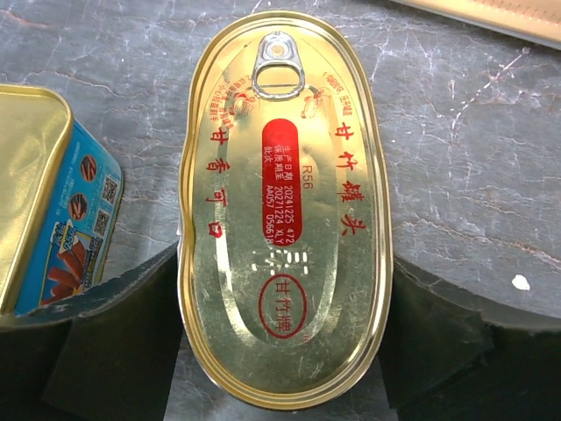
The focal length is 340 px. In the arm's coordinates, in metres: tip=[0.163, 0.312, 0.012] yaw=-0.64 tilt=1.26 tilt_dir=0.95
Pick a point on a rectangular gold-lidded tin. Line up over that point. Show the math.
Rectangular gold-lidded tin: at (35, 193)
Spot straight below the gripper: (276, 250)
Gap right in the image ≈ -0.079 m
Gap up in the image ≈ 0.009 m
Image right, in the arm's axes = (cos(yaw), sin(yaw)) = (cos(-0.64), sin(-0.64)) = (0.802, -0.597)
Image up, in the arm's axes = (-sin(yaw), cos(yaw)) = (0.597, 0.802)
Move = gap right · image right + gap up · image up = -0.079 · (0.802, -0.597) + 0.009 · (0.597, 0.802) = (-0.058, 0.054) m
New position = tip + move = (0.163, 0.312) + (-0.058, 0.054) = (0.105, 0.366) m
Length of the move = √((-0.058)² + 0.054²) = 0.079 m
Lined up to begin with (within 0.02 m)? 0.079 ≥ 0.02, so no
